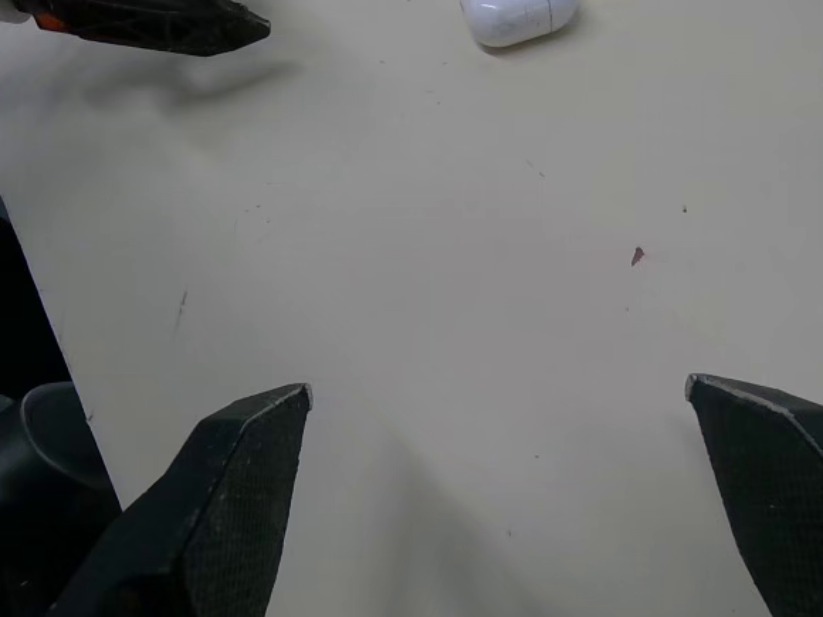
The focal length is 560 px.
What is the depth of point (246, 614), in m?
0.071
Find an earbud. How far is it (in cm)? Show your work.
Pixel: (500, 21)
Edges: (467, 24), (566, 24)
Apparent span = 566 - 467 = 99 px
Real span ≈ 4.0 cm
Depth = focal length * real span / apparent span = 560 * 4.0 / 99 = 22.6 cm
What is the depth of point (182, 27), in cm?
23.5
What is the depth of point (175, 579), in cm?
5.6
